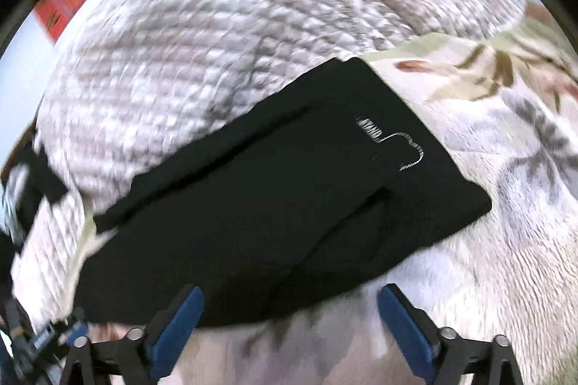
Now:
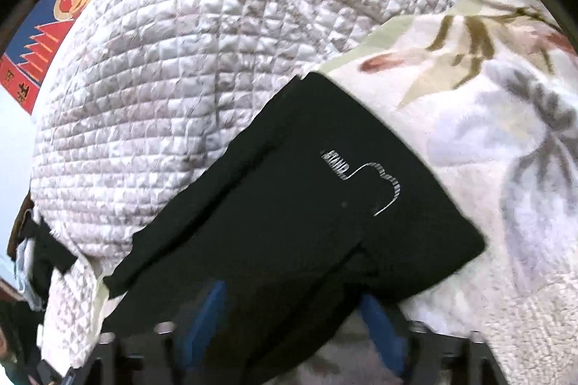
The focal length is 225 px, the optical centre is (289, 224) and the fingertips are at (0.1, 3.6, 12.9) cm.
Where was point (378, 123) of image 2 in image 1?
[407, 109]
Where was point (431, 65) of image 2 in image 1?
[457, 79]
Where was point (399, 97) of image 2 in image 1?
[426, 95]
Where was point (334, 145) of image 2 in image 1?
[368, 116]
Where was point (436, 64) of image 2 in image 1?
[461, 80]
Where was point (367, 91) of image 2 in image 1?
[400, 84]
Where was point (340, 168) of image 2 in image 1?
[374, 133]
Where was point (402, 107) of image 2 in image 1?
[428, 103]
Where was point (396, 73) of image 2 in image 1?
[426, 78]
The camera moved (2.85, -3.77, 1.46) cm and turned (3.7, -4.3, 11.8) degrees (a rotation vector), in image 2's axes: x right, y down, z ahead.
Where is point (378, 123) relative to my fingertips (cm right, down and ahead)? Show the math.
Match in image 1: (407, 109)
Lens distortion: too large to triangulate
Depth ≈ 14.0 cm
Right of the camera ≈ 6.3 cm
Down from the camera ≈ -7.2 cm
From the fingertips = (right, down, depth) - fingertips = (6.3, -7.2, 14.0) - (0.1, 3.6, 12.9) = (6.2, -10.8, 1.1) cm
Between the fingers? no
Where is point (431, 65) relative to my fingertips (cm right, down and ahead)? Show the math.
Match in image 1: (457, 79)
Lens distortion: too large to triangulate
Depth ≈ 14.1 cm
Right of the camera ≈ 13.6 cm
Down from the camera ≈ -15.2 cm
From the fingertips = (right, down, depth) - fingertips = (13.6, -15.2, 14.1) - (0.1, 3.6, 12.9) = (13.5, -18.8, 1.2) cm
Between the fingers? no
